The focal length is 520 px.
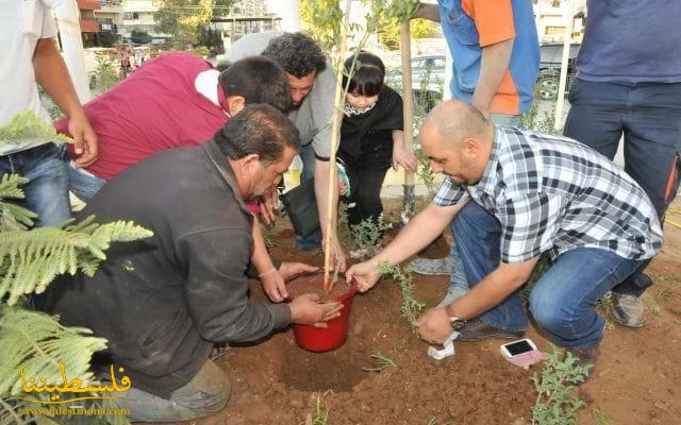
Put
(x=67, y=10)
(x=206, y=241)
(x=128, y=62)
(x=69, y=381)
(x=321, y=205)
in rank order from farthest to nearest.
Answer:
(x=128, y=62), (x=67, y=10), (x=321, y=205), (x=206, y=241), (x=69, y=381)

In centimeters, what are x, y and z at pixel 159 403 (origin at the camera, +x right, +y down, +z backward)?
(-77, 81, -220)

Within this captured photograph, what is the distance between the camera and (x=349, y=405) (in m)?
2.26

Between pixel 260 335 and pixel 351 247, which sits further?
pixel 351 247

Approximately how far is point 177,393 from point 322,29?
171 cm

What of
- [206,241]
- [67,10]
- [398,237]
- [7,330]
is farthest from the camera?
[67,10]

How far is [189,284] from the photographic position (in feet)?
6.24

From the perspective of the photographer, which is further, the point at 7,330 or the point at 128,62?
the point at 128,62

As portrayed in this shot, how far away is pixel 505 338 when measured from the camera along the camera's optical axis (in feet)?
8.78

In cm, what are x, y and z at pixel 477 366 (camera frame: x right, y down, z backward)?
(65, 73, -246)

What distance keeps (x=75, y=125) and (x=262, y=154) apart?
116cm

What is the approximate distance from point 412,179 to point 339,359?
4.89 feet

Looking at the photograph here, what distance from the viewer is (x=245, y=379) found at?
2486mm

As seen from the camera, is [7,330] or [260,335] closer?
[7,330]

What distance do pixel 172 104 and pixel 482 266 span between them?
178 cm

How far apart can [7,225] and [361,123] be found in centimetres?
237

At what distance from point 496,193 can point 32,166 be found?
1991 mm

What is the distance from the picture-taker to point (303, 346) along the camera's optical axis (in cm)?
270

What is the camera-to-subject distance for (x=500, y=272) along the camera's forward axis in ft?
7.04

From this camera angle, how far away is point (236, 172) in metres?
1.96

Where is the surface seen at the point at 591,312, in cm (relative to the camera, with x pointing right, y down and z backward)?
(113, 45, -232)

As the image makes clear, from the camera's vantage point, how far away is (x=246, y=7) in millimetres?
42844

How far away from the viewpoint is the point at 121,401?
2158mm
